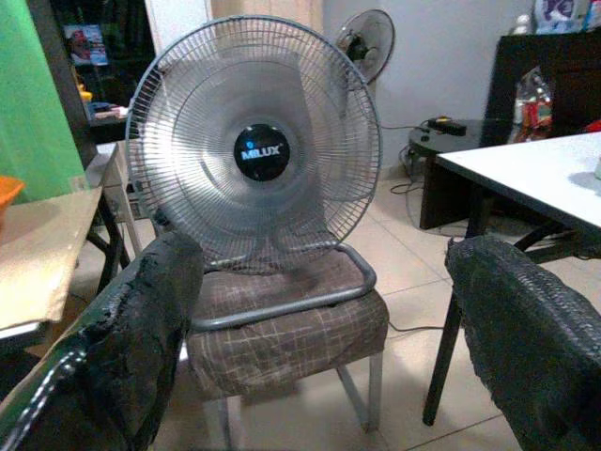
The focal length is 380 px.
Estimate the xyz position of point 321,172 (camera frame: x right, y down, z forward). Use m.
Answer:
(0.038, -0.083, 0.655)

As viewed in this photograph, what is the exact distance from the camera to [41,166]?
55.5cm

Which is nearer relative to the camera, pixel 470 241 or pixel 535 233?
pixel 470 241

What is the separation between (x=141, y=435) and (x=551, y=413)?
0.070 m

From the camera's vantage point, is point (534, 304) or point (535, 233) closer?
point (534, 304)

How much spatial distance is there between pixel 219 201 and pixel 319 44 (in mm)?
306

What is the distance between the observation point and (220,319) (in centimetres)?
69.7

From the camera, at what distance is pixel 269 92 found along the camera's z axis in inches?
24.05

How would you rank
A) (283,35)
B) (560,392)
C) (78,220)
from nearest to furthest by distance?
(560,392)
(78,220)
(283,35)

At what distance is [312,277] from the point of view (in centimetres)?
79.7

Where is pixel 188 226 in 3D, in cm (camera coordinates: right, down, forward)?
(-18.5, 1.0, 63.9)

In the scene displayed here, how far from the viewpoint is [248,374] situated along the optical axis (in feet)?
2.273

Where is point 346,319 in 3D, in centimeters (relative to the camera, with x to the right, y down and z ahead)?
(8.9, 18.4, 71.0)

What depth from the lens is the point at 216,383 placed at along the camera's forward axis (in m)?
0.682

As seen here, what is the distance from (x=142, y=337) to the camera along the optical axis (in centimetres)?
6.6

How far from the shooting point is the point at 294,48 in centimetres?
61.9

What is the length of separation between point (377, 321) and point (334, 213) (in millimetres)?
222

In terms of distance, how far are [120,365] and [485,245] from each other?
3.08 inches

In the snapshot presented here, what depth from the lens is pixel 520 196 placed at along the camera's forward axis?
0.489 meters

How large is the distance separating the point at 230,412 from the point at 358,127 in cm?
68.2

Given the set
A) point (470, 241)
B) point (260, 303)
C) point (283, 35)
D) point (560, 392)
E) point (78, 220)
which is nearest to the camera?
point (560, 392)

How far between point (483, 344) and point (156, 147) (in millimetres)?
604
